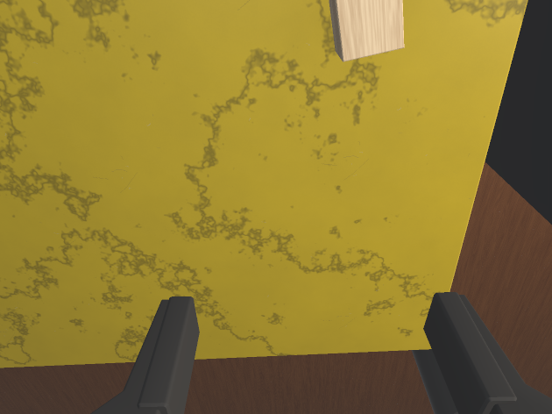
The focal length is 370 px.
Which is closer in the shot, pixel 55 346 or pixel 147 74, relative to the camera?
pixel 147 74

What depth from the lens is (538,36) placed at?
590 millimetres

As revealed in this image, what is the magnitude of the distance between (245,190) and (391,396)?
1.757 m

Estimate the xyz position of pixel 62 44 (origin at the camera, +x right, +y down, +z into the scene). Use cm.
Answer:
(-13.3, -10.2, 23.3)

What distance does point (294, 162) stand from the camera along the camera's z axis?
0.279 meters

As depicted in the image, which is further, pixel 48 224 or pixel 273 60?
pixel 48 224

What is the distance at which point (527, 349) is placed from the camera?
1.529 meters

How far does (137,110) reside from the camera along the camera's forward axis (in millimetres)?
256

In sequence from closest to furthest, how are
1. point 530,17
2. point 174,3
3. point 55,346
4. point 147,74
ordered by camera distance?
point 174,3 < point 147,74 < point 55,346 < point 530,17

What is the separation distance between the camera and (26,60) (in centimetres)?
23.8

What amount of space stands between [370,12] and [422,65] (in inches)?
2.56

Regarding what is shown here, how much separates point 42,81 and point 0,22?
0.037m

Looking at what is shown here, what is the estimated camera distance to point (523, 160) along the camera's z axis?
25.34 inches

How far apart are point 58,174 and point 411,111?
26.4 cm

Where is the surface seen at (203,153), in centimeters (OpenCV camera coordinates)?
(-5.3, -3.9, 27.5)

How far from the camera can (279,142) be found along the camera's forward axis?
27.0cm

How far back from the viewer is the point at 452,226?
31.2 centimetres

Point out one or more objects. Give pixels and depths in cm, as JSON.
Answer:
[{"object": "block", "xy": [366, 25], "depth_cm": 19.9}]
